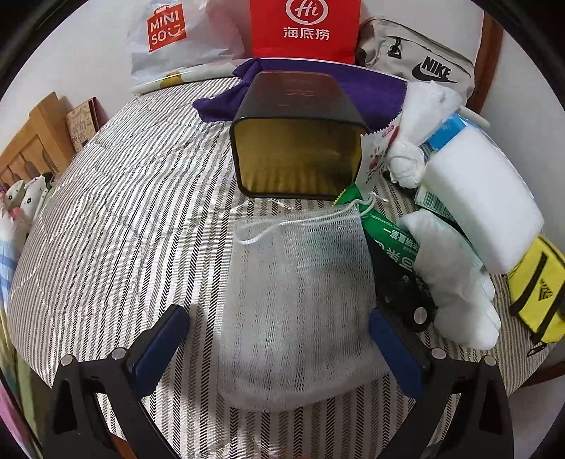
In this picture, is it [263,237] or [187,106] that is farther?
[187,106]

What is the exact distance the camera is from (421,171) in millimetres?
123

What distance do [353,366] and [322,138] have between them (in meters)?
0.124

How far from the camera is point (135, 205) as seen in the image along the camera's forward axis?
0.493 ft

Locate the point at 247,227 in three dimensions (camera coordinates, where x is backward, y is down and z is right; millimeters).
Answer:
(-139, -12, -20)

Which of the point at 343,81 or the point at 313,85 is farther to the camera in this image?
the point at 343,81

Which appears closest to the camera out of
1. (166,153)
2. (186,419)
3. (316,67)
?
(186,419)

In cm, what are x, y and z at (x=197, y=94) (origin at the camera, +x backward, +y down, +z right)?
(-27.9, -25.2, -13.5)

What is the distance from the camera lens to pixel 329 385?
0.301 ft

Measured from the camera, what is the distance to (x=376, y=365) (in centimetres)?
9.6

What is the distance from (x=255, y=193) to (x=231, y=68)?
0.339 meters

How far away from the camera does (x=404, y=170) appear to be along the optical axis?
0.128 m

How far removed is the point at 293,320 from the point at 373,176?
0.112 m

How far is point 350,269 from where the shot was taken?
0.408 ft

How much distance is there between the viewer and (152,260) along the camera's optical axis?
12.6cm

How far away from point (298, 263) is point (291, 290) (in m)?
0.017

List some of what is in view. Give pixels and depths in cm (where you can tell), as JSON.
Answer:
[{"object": "green packet", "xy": [388, 233], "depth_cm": 13.1}, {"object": "white mesh drawstring pouch", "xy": [298, 300]}, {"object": "black tin", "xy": [298, 141], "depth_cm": 11.2}]

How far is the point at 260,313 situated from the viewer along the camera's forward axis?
11.2cm
